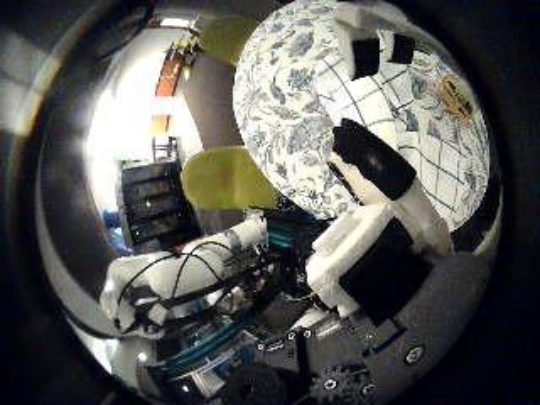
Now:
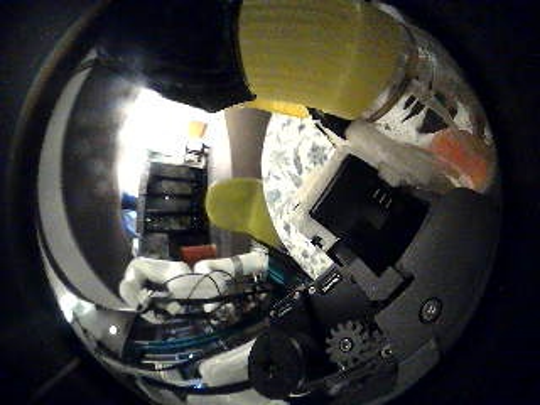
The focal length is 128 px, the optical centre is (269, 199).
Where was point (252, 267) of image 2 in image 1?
[250, 238]
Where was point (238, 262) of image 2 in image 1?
[233, 235]
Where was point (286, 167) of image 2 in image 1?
[264, 104]
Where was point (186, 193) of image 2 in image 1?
[164, 191]
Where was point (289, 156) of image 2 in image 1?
[265, 91]
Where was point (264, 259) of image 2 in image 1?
[261, 225]
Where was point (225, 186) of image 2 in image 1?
[199, 161]
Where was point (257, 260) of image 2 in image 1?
[254, 229]
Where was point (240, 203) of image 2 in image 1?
[220, 176]
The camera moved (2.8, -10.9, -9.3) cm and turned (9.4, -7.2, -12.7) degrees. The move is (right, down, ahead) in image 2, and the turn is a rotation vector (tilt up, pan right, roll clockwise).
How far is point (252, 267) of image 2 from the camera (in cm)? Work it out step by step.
Match in image 1: (250, 238)
Lens distortion: small
With the camera's turn undone = (250, 238) rotated by (-9.4, 7.2, 12.7) degrees = (255, 258)
Shift in y = 258 - 267 = -9 px, too small to triangulate
Depth by eye ≈ 56.5 cm
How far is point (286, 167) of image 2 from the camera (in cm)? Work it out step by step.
Match in image 1: (264, 104)
Lens distortion: too large to triangulate
Depth by eye ≈ 46.9 cm
